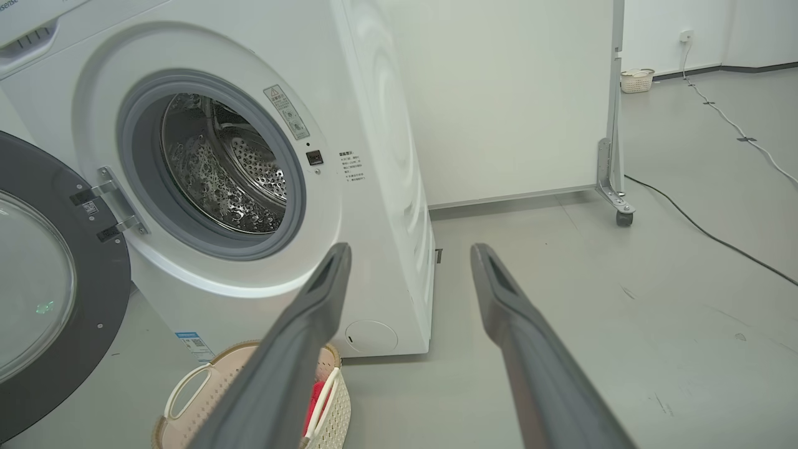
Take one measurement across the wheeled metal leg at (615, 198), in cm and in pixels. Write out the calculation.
Actual size ~ 27.2 cm
Opposite edges: (597, 149), (625, 226)
Size in pixels = sqrt((625 - 597)**2 + (226 - 149)**2) = 82 px
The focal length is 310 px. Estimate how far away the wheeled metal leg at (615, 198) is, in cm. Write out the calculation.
Distance = focal length * actual size / size in pixels = 310 * 27.2 / 82 = 102.8 cm
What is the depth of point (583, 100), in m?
0.940
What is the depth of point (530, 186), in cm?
110.1
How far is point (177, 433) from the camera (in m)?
0.513
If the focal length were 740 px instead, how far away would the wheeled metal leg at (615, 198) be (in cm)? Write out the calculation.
Distance = focal length * actual size / size in pixels = 740 * 27.2 / 82 = 245.5 cm
